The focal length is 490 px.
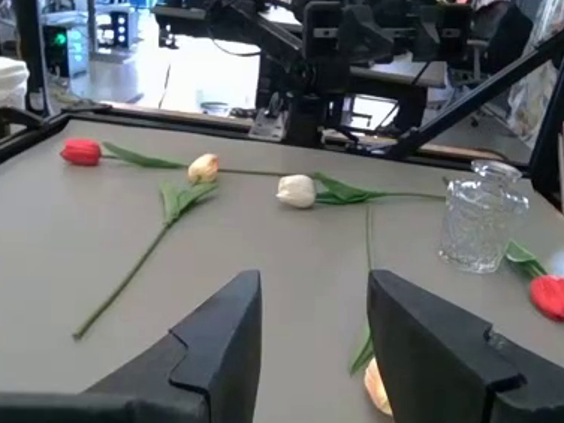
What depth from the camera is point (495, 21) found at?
14.406 ft

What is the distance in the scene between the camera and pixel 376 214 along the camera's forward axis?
565mm

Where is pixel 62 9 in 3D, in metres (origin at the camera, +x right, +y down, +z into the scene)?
(-2.114, -1.938, 4.584)

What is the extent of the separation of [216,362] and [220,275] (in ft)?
1.158

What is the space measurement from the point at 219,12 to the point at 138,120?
0.236 metres

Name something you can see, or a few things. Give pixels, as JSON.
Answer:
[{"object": "cream tulip", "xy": [373, 384]}]

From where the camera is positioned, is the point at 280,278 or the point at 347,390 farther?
the point at 280,278

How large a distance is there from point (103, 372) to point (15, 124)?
522 mm

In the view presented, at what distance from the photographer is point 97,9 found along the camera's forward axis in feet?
15.794

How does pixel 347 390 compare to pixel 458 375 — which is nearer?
pixel 458 375

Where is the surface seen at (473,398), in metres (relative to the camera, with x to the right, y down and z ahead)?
(0.024, 0.024, 0.062)

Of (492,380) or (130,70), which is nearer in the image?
(492,380)

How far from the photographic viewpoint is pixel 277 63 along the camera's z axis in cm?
73.1

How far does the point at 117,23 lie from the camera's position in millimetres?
4979

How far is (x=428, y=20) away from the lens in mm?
538

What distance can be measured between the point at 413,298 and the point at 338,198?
1.618ft

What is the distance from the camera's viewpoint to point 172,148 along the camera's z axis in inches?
26.37

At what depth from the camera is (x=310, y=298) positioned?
400 millimetres
